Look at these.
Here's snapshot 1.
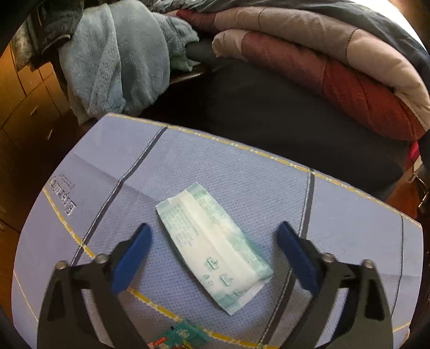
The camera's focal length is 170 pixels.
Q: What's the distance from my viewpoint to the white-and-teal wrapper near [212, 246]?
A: 10.0 centimetres.
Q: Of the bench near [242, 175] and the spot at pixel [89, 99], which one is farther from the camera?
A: The spot at pixel [89, 99].
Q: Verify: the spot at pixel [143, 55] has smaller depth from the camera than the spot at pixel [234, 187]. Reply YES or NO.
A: NO.
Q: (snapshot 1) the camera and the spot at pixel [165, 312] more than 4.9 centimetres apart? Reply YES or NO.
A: YES.
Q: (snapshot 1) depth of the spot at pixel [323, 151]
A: 26.3 centimetres.
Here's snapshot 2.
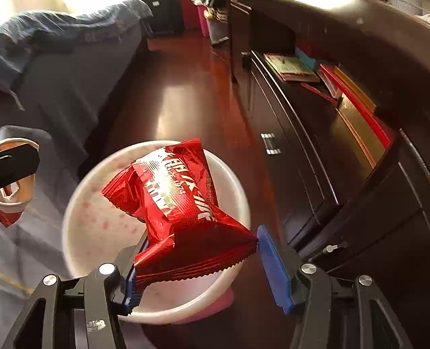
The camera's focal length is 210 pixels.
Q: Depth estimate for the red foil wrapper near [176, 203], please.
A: 9.4 centimetres.
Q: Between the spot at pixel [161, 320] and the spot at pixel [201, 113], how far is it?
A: 97.5 centimetres.
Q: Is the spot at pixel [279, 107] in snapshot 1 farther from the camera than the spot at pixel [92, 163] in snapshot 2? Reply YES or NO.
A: NO.
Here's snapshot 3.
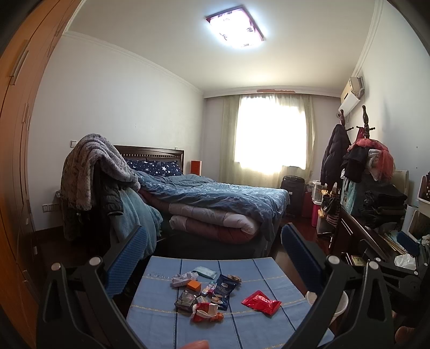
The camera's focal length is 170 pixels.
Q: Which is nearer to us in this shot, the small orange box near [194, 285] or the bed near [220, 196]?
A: The small orange box.
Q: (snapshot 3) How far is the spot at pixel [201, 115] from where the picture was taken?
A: 385.0 centimetres.
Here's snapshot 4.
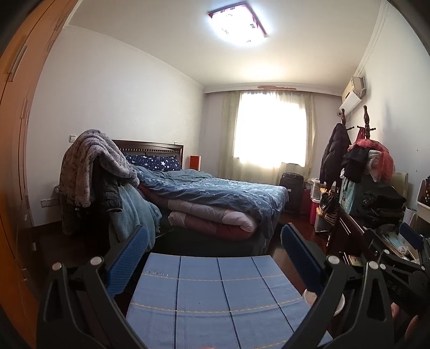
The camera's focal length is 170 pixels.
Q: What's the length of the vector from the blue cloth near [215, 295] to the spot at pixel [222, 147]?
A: 339.6 centimetres.
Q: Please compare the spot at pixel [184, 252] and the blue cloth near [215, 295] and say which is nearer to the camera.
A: The blue cloth near [215, 295].
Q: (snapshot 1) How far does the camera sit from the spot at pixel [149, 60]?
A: 29.8 centimetres.
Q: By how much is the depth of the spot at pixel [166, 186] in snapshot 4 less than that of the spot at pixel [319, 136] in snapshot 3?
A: 164.3 centimetres.
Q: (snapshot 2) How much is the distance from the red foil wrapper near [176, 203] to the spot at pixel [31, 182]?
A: 8.7 centimetres.
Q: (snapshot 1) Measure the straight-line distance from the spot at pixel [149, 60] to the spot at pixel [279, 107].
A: 32.7 centimetres.
